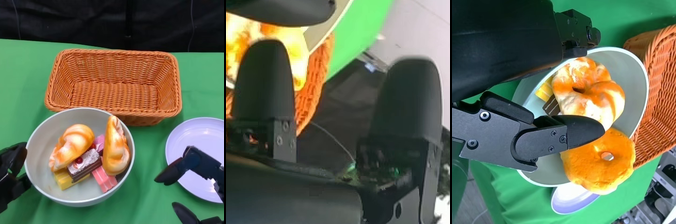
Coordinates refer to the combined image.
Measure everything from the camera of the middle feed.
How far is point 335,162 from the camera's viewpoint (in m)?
1.169

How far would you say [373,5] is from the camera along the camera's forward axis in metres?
0.755

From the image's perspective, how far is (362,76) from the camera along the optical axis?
1298mm

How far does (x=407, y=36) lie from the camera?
264.8 centimetres

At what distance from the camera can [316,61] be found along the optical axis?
19.70 inches

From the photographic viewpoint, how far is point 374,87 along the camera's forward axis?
1287mm
